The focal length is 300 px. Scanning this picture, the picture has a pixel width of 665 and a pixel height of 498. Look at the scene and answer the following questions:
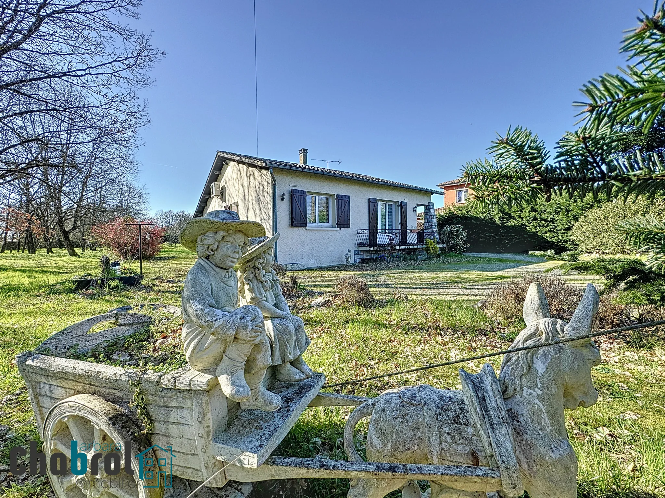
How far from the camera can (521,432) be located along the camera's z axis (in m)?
1.29

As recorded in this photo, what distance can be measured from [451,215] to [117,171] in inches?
764

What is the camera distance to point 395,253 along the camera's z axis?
1597cm

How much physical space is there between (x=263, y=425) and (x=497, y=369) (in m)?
3.27

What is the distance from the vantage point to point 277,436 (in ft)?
4.79

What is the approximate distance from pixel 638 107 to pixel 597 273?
265 centimetres

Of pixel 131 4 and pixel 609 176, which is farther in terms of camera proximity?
pixel 131 4

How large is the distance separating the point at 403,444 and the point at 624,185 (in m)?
1.35

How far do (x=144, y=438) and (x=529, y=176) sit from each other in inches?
83.2

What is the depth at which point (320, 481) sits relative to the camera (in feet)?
6.98

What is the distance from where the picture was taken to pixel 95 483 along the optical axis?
1692mm

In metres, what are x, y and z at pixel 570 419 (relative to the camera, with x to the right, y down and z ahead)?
(2.07, 1.48, 2.62)

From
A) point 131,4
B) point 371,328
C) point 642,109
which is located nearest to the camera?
point 642,109

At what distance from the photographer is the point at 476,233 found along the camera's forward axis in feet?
72.5

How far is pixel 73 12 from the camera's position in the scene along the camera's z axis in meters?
6.42

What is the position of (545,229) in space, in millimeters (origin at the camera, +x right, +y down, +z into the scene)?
(13430, -1219, 19016)

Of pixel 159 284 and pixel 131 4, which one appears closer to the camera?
pixel 131 4

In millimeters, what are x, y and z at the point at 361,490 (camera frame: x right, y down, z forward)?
(137, 1125, 1402)

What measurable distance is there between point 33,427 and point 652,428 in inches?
206

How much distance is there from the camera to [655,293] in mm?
2328

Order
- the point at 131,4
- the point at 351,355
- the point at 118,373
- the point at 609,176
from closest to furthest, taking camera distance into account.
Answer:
1. the point at 609,176
2. the point at 118,373
3. the point at 351,355
4. the point at 131,4

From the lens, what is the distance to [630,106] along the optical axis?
2.48 feet

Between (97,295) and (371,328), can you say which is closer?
(371,328)
